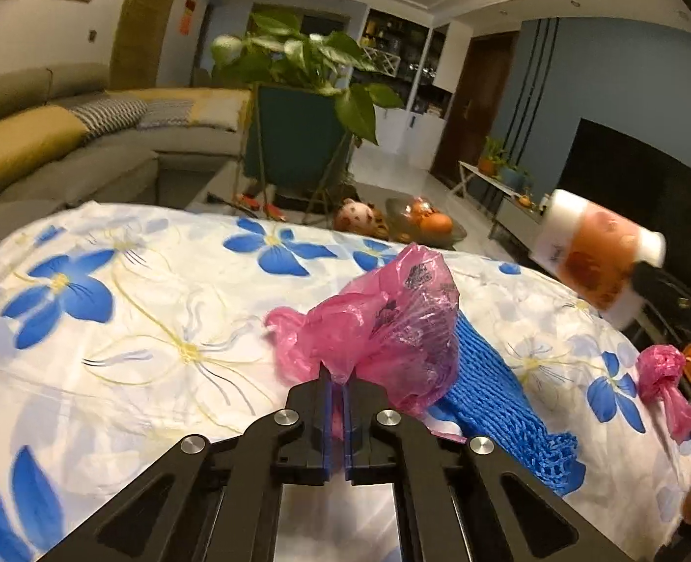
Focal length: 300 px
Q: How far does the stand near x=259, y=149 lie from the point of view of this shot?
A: Maybe 39.7 cm.
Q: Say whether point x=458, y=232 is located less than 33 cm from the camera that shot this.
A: No
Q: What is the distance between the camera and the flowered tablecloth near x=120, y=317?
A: It's 13.5 cm away.
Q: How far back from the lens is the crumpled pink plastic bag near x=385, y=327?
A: Estimated at 12.2 cm.
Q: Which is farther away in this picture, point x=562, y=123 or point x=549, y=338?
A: Farther: point x=562, y=123
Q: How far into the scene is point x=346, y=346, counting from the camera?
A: Point x=346, y=346 sits about 11.4 cm away.
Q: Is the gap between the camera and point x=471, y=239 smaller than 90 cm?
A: No
